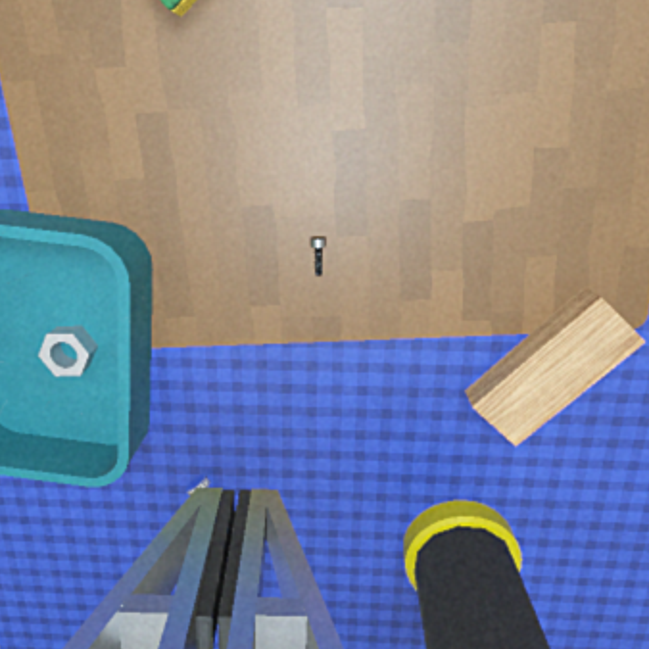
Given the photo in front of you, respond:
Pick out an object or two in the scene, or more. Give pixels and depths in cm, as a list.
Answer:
- bolt [317, 246]: 37.5 cm
- nut [60, 358]: 40.7 cm
- block [553, 365]: 38.4 cm
- tray [8, 329]: 40.8 cm

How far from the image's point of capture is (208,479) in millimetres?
447

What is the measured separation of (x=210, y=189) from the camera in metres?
0.38

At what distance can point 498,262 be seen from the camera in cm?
38.8

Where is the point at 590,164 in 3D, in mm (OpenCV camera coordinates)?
(167, -100, 365)

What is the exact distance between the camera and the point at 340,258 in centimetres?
38.9

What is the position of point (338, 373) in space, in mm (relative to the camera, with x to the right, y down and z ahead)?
(10, 37, 421)

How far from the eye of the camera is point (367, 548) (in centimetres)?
47.3

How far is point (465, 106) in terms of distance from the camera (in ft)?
1.17

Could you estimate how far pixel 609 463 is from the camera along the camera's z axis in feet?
1.45

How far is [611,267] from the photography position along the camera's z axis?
15.25 inches
